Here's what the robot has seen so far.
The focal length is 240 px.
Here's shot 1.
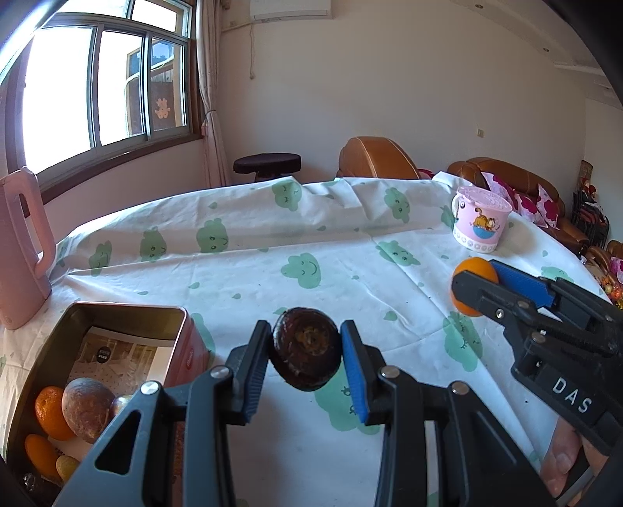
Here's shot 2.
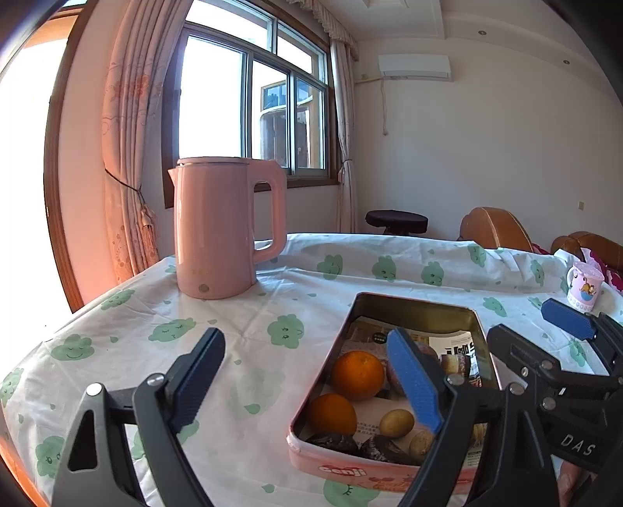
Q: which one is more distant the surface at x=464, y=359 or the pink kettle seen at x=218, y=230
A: The pink kettle seen at x=218, y=230.
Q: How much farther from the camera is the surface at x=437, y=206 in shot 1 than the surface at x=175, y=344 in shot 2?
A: 0.132 m.
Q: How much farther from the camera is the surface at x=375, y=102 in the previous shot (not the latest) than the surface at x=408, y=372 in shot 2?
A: 1.779 m.
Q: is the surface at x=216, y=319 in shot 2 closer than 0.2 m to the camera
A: No.
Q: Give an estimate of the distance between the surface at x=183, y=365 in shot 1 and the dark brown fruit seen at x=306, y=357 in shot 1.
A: 0.084 m.
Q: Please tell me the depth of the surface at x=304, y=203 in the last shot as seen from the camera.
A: 1.873 m.
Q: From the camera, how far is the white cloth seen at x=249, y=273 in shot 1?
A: 0.264 m.
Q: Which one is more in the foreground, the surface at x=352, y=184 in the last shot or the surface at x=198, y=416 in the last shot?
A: The surface at x=198, y=416 in the last shot.
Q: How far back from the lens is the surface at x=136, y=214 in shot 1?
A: 0.291 m.
